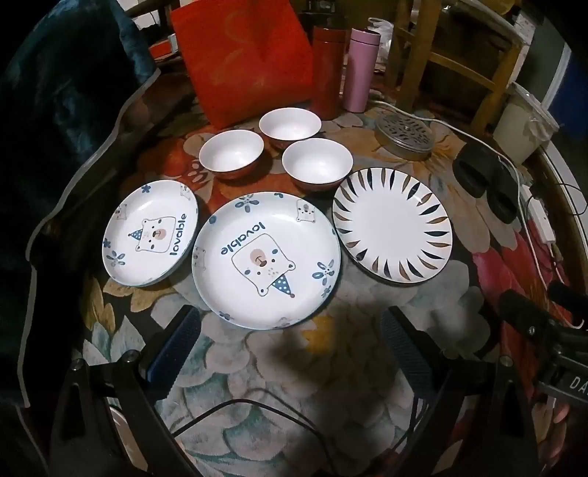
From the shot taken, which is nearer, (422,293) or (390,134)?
(422,293)

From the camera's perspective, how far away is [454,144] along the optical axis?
0.445 metres

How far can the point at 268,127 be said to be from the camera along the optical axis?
0.384 m

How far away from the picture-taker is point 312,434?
20.1cm

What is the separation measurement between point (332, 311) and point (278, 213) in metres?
0.155

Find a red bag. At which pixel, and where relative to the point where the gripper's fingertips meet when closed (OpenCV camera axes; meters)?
(244, 59), offset (-0.088, -0.376, 0.175)

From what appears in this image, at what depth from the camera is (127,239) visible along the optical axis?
308mm

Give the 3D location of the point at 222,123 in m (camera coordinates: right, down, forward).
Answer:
(-0.154, -0.265, 0.427)

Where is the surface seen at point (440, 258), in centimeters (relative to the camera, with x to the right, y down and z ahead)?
(21.8, 2.1, 28.1)

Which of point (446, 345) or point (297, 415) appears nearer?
point (297, 415)

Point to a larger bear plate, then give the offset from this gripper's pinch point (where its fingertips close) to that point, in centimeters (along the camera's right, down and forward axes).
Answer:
(265, 259), offset (-3.5, -1.5, 16.7)

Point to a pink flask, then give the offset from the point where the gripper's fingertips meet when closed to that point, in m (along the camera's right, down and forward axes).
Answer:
[360, 70], offset (0.148, -0.412, 0.235)

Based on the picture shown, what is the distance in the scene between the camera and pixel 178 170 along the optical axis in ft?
1.265

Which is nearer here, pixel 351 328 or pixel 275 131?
pixel 351 328

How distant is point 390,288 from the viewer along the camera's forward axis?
28.7cm

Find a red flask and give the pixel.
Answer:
(327,72)

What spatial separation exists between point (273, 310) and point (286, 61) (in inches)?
17.62

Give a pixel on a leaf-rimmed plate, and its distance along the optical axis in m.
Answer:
(391, 239), 0.316 m

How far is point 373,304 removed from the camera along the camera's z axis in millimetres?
278

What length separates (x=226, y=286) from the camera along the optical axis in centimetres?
27.8

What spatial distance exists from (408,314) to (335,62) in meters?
0.458

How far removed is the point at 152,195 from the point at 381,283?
15.55 inches
